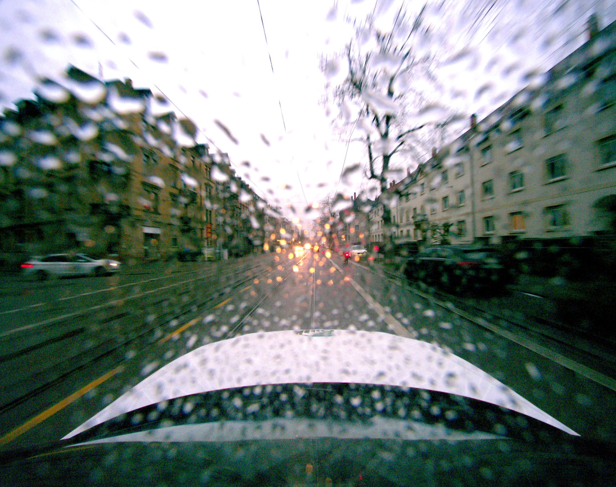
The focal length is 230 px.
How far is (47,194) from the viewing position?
2301cm

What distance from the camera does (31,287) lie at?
539 inches

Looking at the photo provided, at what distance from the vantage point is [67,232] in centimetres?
2137

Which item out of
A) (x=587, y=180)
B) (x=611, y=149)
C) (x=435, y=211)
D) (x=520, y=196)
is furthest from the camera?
(x=435, y=211)

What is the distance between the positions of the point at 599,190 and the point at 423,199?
768 inches

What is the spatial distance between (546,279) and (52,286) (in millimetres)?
24875

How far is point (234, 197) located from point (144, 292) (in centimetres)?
3972

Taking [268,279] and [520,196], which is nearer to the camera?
[268,279]

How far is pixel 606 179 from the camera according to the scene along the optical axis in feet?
38.4

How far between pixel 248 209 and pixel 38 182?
37811 millimetres

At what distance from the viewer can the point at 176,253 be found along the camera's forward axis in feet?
93.7

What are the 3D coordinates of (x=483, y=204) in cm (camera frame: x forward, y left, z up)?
(2024, -1506, 323)

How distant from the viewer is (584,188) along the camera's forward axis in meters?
12.6

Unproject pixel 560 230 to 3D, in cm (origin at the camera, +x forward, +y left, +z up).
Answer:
(1391, -1501, 67)

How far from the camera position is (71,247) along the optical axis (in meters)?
18.0

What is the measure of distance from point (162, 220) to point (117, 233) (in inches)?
194

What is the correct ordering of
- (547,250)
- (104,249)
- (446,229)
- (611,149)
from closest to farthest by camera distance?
1. (611,149)
2. (547,250)
3. (104,249)
4. (446,229)

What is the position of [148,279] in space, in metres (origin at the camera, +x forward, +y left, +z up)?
(12.93, 9.20, -2.06)

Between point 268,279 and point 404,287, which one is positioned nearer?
point 404,287

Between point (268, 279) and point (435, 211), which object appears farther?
point (435, 211)

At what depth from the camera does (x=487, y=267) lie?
6.55m

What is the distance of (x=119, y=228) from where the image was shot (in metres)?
21.0

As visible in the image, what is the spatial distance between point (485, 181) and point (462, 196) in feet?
11.4
